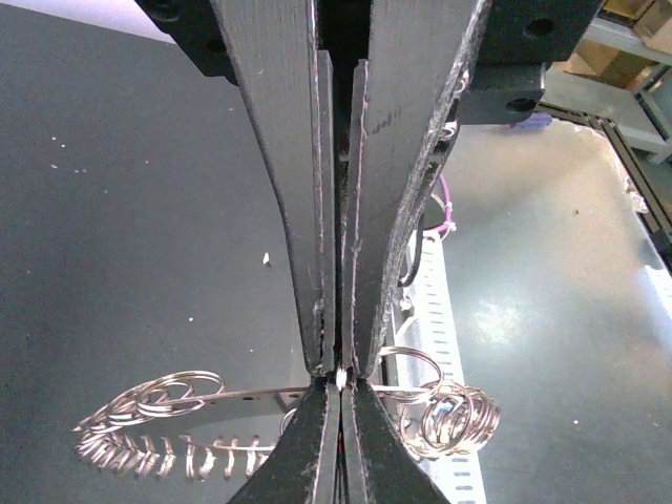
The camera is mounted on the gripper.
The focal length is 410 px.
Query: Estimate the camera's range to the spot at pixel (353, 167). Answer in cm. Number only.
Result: 7.4
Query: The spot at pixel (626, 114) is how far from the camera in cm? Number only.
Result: 246.8
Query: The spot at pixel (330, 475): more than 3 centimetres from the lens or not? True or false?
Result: true
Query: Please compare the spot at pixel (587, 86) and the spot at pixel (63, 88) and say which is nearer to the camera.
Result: spot at pixel (63, 88)
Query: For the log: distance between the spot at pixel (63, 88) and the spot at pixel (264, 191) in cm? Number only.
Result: 26.2
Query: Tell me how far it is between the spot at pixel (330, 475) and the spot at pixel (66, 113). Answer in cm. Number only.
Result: 52.7
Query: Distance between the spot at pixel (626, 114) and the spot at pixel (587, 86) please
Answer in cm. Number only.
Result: 28.7
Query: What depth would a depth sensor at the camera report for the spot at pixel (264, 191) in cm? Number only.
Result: 46.9
